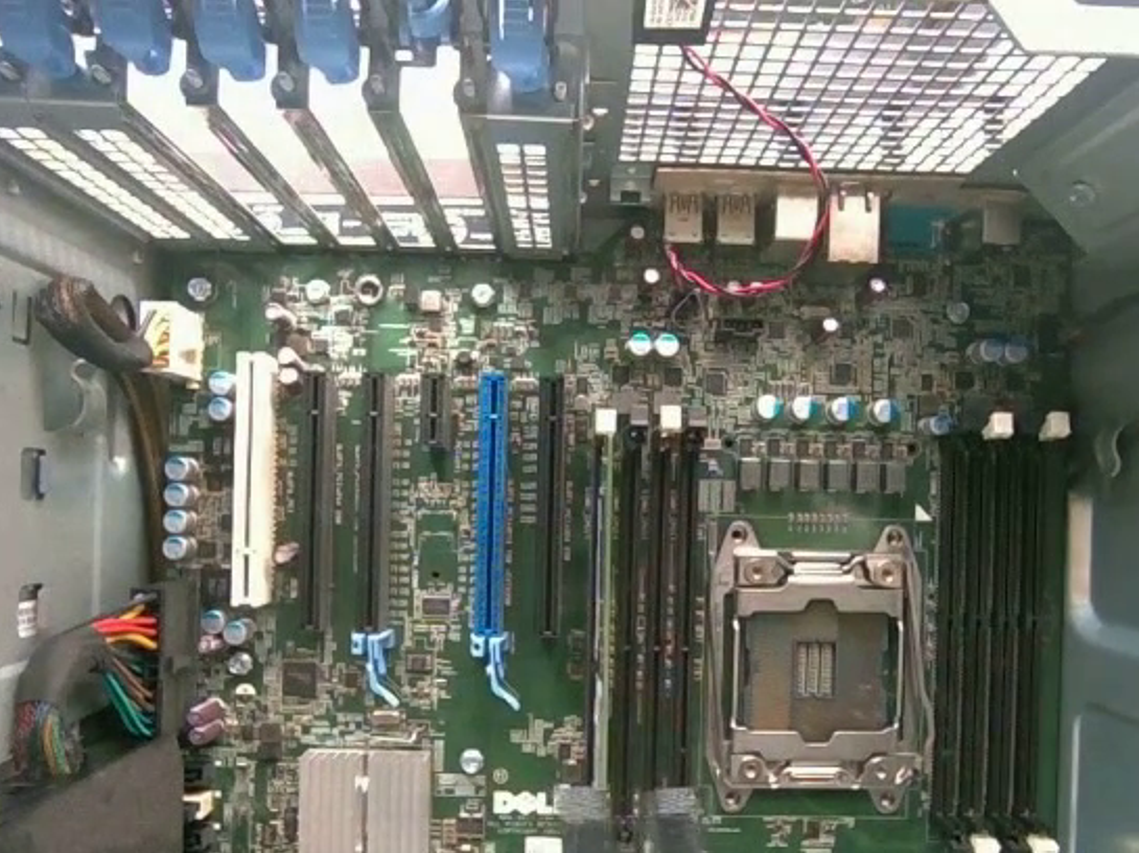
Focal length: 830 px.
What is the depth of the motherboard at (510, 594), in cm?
29.8
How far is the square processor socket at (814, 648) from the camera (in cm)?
29.4
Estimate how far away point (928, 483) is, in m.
0.30
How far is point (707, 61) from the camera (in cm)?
19.3
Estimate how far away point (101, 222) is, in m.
0.26
